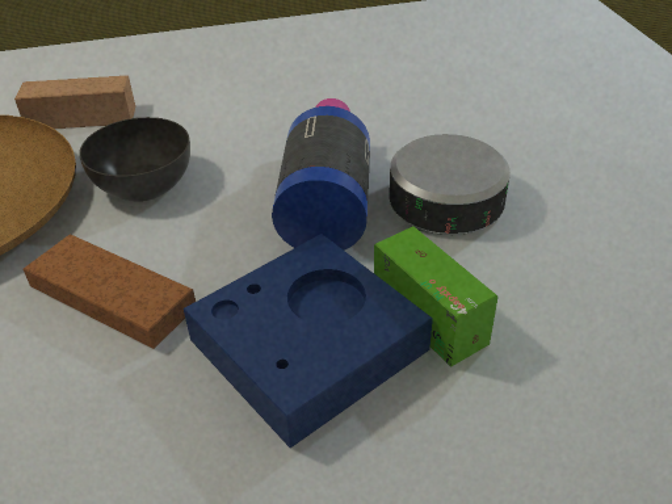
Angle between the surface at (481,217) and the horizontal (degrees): 90
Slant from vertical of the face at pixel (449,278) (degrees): 90
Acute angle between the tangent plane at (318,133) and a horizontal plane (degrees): 7
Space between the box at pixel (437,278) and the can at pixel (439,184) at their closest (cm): 4.2
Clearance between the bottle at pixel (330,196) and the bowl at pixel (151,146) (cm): 7.2
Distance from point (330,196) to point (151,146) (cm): 19.2
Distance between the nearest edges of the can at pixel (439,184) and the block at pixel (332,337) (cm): 7.0
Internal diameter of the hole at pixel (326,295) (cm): 4.6
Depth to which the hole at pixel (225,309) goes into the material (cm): 0.3
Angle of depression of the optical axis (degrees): 41
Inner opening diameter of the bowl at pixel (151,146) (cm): 7.8
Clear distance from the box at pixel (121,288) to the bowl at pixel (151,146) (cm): 4.7
